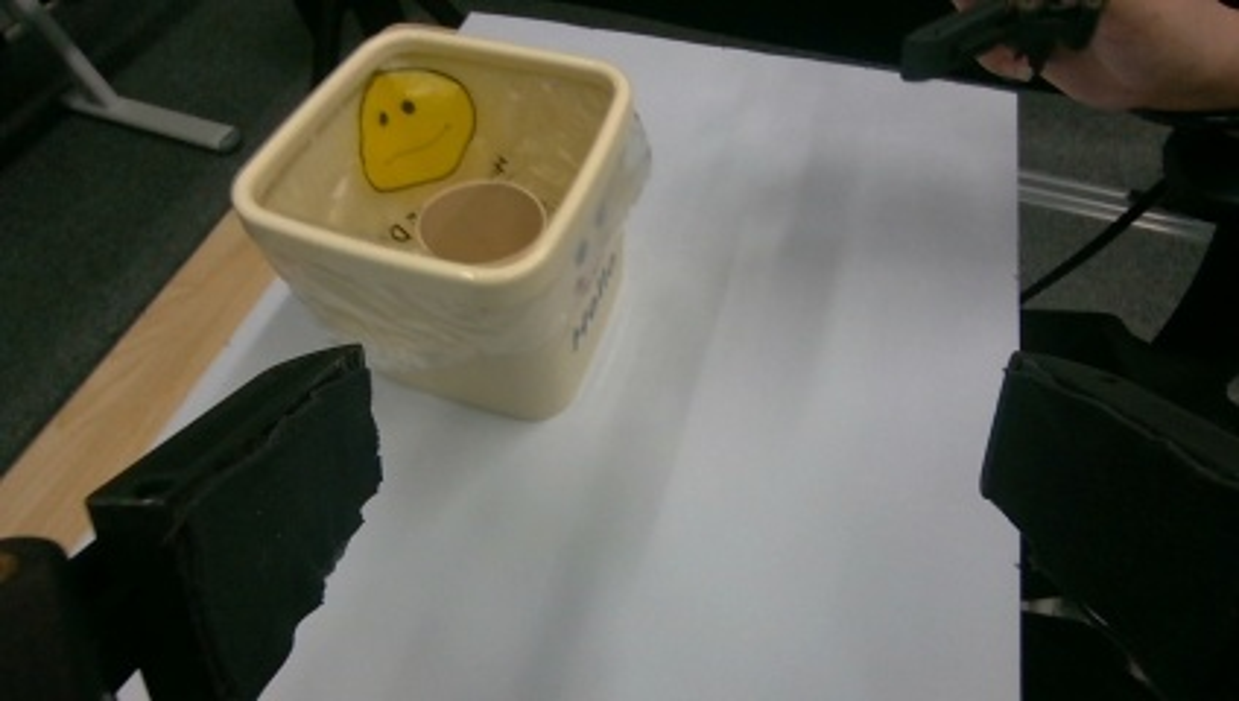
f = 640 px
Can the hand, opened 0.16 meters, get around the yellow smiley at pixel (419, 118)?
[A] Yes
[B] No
[A] Yes
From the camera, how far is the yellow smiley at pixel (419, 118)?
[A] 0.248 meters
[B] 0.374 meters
[B] 0.374 meters
